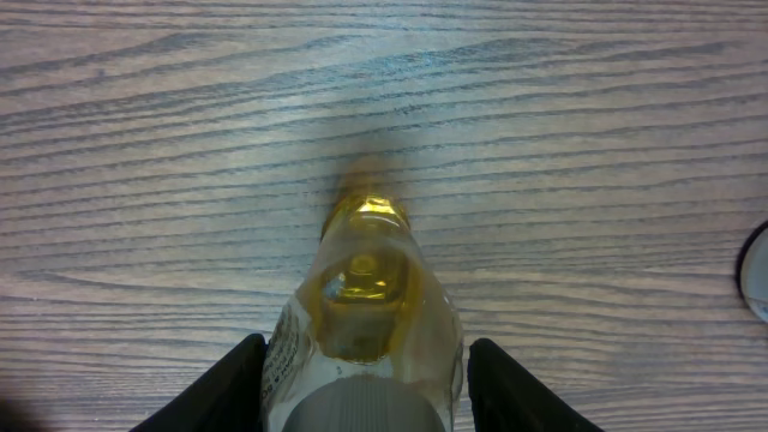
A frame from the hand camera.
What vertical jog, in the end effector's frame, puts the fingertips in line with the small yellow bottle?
up: 0.7 in
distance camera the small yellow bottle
2.8 in
